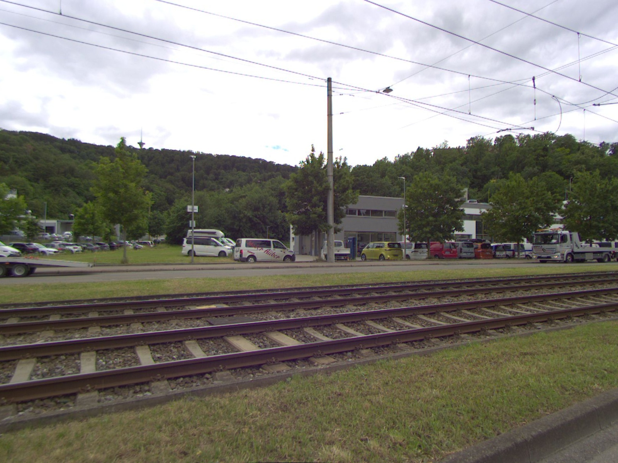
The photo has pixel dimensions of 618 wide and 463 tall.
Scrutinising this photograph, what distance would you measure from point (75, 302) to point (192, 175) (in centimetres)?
1857

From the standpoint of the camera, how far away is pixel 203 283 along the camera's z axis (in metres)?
10.3

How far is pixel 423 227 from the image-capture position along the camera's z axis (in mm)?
31800

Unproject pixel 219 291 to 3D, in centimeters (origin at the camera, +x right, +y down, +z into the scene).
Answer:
(-229, 149, 965)

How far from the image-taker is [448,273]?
14750 mm

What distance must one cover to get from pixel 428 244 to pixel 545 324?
33387 millimetres

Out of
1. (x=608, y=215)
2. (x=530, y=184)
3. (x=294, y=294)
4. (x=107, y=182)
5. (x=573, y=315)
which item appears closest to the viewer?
(x=573, y=315)

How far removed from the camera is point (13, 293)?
26.5ft

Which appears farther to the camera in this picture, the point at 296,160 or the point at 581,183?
the point at 581,183

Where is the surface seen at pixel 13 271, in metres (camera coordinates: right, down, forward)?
(-11.87, 1.53, 14.71)

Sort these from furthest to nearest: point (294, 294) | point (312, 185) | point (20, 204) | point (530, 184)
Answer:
point (530, 184) → point (20, 204) → point (312, 185) → point (294, 294)

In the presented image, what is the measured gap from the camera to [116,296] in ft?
27.8

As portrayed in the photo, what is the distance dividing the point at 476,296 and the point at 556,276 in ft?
27.6

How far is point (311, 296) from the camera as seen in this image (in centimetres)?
996

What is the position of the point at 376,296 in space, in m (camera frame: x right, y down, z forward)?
(1.65, 1.54, 9.42)

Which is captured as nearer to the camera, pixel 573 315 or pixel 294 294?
pixel 573 315

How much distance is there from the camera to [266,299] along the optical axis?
925 cm

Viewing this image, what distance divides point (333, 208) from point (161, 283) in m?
18.9

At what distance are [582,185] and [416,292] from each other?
44063mm

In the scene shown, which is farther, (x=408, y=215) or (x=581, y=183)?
(x=581, y=183)

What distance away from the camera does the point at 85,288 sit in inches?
353

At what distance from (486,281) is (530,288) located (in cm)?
207

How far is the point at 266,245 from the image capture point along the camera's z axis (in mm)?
29109
